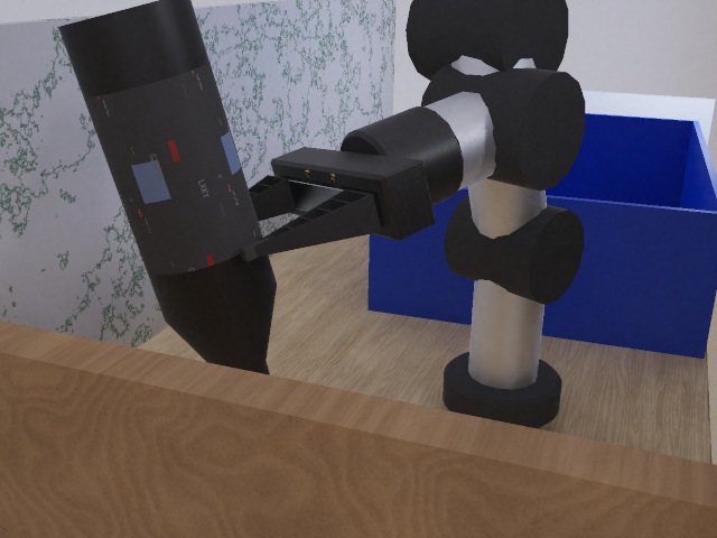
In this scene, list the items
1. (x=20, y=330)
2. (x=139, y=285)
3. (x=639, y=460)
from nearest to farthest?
(x=639, y=460) < (x=20, y=330) < (x=139, y=285)

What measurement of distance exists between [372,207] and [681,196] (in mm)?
1088

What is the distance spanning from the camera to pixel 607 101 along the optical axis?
6.111ft

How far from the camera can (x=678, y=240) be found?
0.895 m

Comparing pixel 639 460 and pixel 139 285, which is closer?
pixel 639 460

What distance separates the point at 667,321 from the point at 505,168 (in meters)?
0.425

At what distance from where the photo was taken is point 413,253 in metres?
0.999

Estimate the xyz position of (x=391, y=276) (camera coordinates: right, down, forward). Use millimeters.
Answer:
(41, 9, 1018)

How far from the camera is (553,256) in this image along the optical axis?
2.399ft

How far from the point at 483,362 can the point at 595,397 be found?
14.3 centimetres

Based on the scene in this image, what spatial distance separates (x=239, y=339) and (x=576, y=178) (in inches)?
43.53

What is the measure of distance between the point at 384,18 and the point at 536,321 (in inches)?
51.99

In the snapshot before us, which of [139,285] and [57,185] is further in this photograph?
[139,285]

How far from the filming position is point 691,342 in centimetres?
92.8

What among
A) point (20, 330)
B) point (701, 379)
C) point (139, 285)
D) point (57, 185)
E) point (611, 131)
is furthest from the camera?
point (611, 131)

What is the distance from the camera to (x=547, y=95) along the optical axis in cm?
59.1

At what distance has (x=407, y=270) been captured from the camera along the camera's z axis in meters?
1.009

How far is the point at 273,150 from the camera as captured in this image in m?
1.471

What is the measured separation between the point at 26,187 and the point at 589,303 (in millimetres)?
650

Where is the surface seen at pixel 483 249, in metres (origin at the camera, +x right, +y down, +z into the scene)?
(0.113, -0.018, 0.740)

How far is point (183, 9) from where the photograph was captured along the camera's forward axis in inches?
17.99

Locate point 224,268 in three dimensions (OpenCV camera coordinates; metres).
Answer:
(-0.080, 0.000, 0.491)

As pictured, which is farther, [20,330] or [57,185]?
[57,185]
